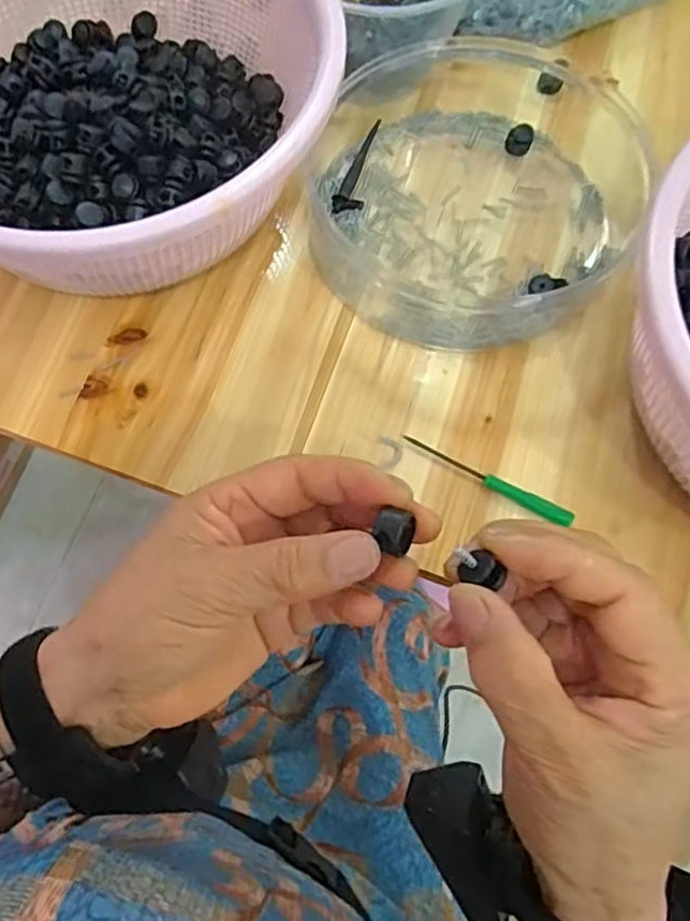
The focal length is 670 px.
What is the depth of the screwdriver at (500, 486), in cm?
37.4
